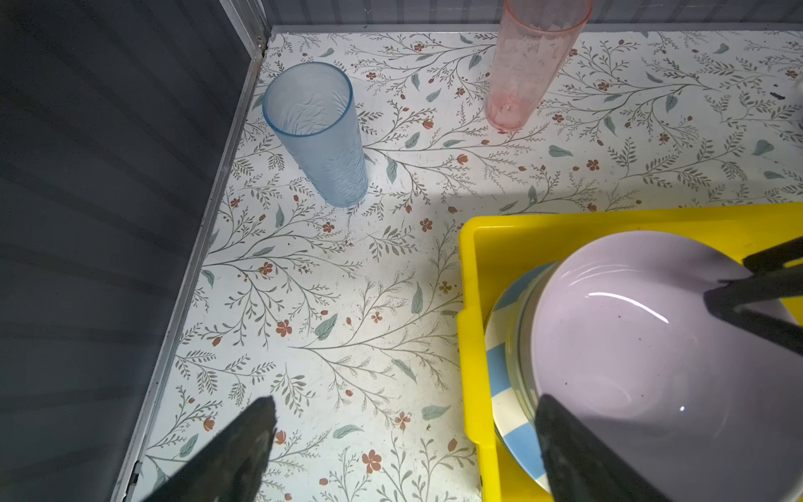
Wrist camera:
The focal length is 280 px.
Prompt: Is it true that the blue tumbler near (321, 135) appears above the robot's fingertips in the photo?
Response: yes

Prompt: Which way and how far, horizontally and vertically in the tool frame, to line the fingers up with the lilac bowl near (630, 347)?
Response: 17.9 centimeters to the right, then 7.4 centimeters down

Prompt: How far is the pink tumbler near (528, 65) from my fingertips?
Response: 34.3 centimeters

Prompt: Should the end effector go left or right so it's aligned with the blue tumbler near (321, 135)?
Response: left

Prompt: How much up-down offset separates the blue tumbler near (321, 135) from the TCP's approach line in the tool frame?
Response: 6.2 centimeters up

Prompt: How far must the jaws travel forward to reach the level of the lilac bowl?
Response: 10.1 centimeters

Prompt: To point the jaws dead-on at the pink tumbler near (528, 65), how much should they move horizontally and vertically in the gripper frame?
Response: 13.9 centimeters to the right, then 11.8 centimeters up

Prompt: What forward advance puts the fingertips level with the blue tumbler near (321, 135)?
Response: 20.1 centimeters

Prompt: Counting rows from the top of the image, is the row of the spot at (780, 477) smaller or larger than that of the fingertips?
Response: larger

